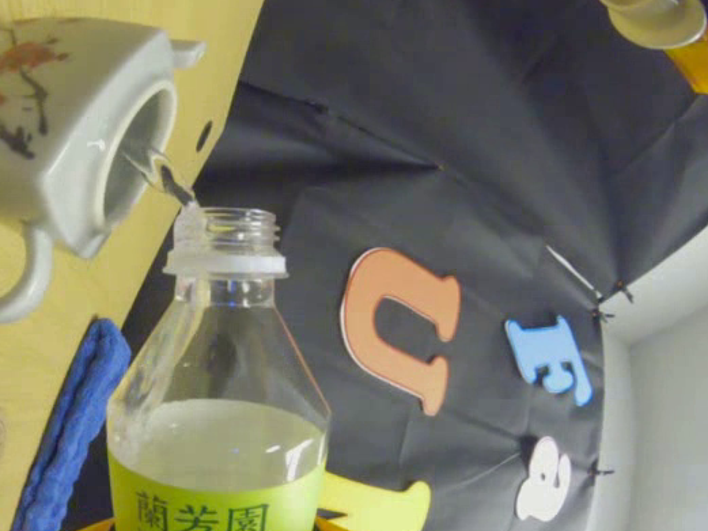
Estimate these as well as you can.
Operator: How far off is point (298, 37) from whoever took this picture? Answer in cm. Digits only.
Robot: 82.0
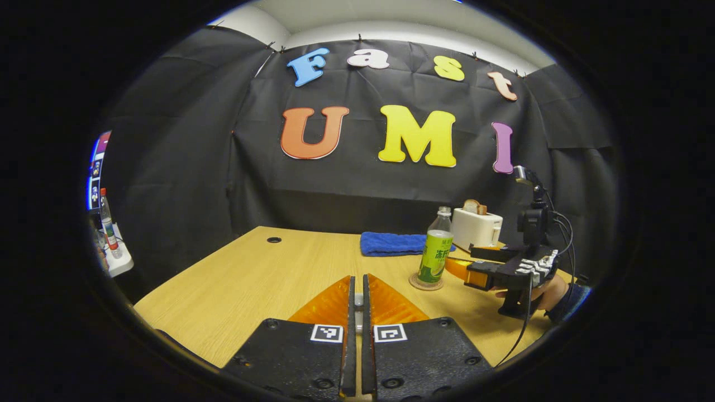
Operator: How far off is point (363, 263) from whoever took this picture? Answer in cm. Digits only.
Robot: 48.6
